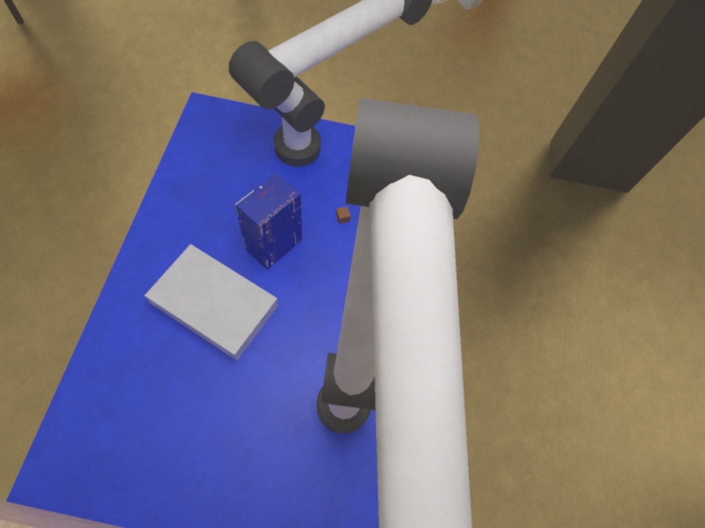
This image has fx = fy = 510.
Find the distance between the cube at (343, 215) and the box at (270, 220). Report lengths in mm. Tell me briefly.

Roughly 215mm.

what is distance of the surface at (251, 307) to the camera
Report lengths in mm. Tell me briefly.

926mm from the camera.

camera to the surface at (382, 446) distance pls
Report lengths in mm. Answer in a sentence.

It's about 304mm away.

Camera distance of the surface at (147, 285) (mm)? Answer in a sentence.

It's roughly 970mm from the lens.

Can you see whether the surface at (468, 412) or the box at (270, 220) is farther from the camera? Answer in a sentence.

That's the surface at (468, 412).

